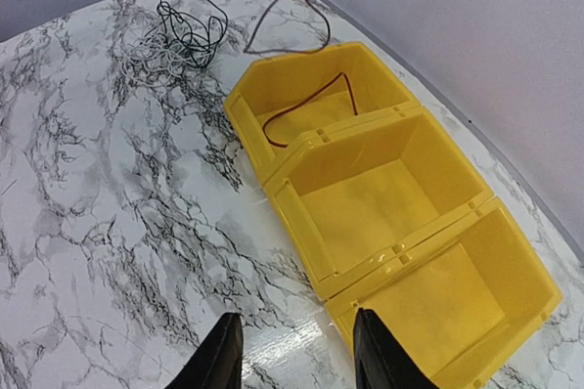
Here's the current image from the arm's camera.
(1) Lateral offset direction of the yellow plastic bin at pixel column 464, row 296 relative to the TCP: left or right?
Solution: right
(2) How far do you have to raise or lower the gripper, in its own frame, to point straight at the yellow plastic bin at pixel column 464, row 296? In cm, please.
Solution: 16.4cm down
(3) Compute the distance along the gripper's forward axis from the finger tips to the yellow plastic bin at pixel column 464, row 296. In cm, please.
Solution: approximately 13.5cm
